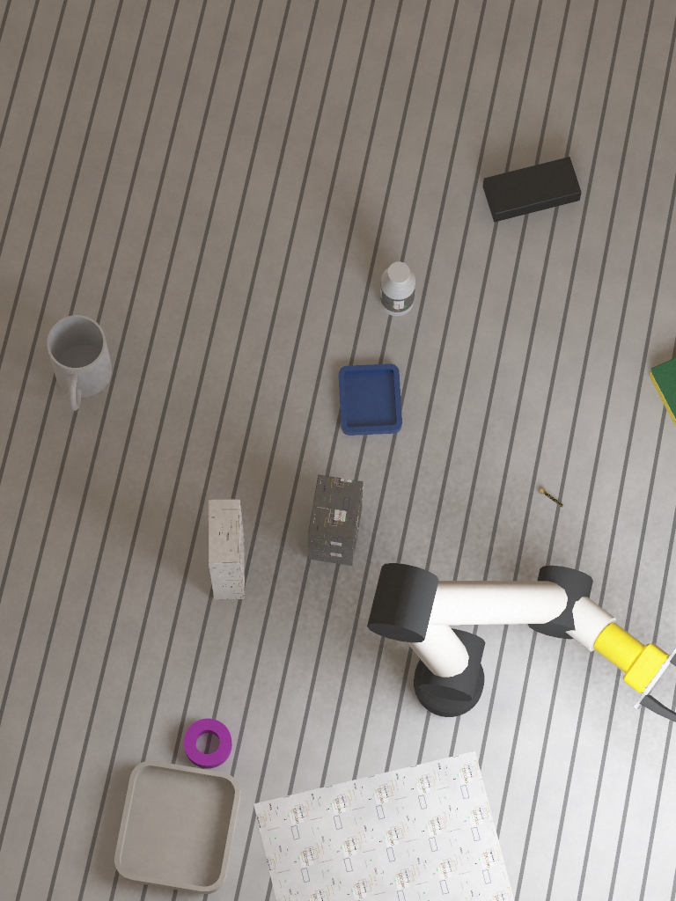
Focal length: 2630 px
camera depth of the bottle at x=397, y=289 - 3.55 metres
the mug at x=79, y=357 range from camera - 3.60 metres
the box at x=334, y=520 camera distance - 3.41 metres
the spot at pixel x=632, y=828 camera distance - 3.41 metres
